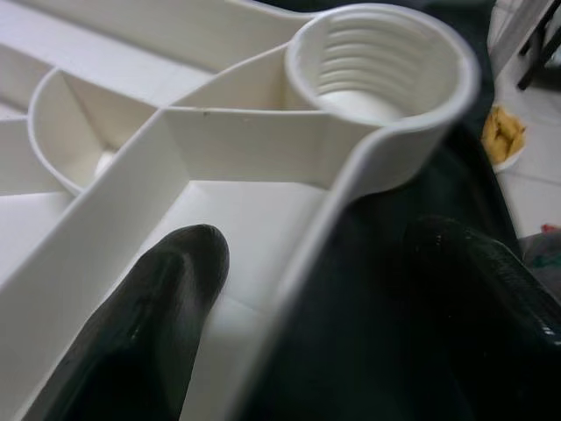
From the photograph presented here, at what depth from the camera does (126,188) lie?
105mm

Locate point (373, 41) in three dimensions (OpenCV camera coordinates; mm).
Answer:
(30, -57, 119)

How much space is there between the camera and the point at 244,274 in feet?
0.356

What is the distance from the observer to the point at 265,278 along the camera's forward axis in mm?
106

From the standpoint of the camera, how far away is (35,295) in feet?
0.279

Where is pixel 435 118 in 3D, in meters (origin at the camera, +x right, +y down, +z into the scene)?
(0.041, -0.025, 0.097)

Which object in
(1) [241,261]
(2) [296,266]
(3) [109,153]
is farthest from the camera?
(3) [109,153]

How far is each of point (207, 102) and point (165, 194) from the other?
3.4 centimetres

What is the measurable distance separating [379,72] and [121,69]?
11.0cm

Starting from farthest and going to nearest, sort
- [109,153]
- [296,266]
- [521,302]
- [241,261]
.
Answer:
[109,153], [241,261], [296,266], [521,302]

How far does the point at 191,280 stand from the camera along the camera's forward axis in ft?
0.243

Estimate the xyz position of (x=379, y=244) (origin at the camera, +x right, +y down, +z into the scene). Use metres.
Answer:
(0.030, 0.010, 0.112)

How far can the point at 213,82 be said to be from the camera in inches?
4.80

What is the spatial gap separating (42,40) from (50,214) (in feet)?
0.295

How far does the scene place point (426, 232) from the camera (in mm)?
88

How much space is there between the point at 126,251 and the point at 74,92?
6.4 centimetres

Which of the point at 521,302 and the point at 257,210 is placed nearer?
the point at 521,302

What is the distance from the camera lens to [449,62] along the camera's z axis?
0.109 meters

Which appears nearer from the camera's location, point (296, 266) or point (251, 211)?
point (296, 266)

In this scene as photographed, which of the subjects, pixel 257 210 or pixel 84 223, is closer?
pixel 84 223

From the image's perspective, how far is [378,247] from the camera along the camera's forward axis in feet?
0.363

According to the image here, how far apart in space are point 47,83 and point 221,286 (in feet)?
0.297

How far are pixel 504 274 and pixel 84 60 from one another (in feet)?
0.578
